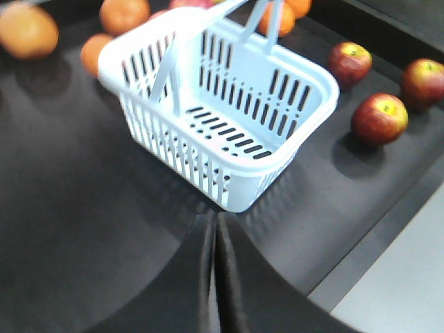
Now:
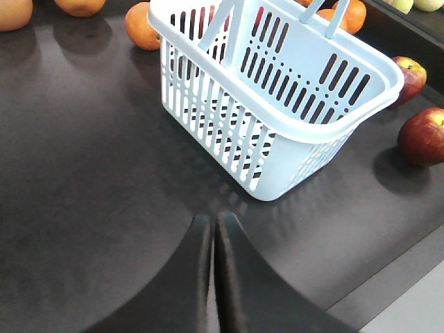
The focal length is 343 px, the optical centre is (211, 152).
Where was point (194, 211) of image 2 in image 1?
[177, 234]
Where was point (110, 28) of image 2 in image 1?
[69, 64]
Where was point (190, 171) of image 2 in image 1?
[168, 196]
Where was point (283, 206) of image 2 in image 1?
[255, 212]
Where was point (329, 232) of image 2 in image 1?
[297, 228]
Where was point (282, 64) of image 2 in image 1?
[234, 78]
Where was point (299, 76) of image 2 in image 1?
[251, 88]
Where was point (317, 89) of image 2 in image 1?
[269, 99]
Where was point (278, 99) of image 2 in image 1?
[238, 108]
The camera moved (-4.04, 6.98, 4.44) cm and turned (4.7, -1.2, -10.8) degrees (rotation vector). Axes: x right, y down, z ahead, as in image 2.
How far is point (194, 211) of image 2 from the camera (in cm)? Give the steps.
Match in image 1: (177, 234)
Lens distortion: small
Corrected for the turn = (177, 234) rotated by (-4.7, 1.2, 10.8) degrees = (166, 257)
Disparity in y = 257 - 211 = 46 px
Pixels from centre = 257 - 152 = 105 px
Depth = (focal length * move down - pixels from centre * move ahead) / disparity = (343 * 6.98 - 105 * 4.44) / 46 = (2394.14 - 466.2) / 46 = 1927.94 / 46 = 41.9 cm
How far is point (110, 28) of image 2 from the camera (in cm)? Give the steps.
Match in image 1: (69, 64)
Lens distortion: small
Corrected for the turn = (69, 64) rotated by (-4.7, 1.2, 10.8) degrees = (96, 70)
Disparity in y = 70 - 28 = 42 px
Pixels from centre = 70 - 152 = -82 px
Depth = (focal length * move down - pixels from centre * move ahead) / disparity = (343 * 6.98 - (-82) * 4.44) / 42 = (2394.14 - (-364.08)) / 42 = 2758.22 / 42 = 65.7 cm
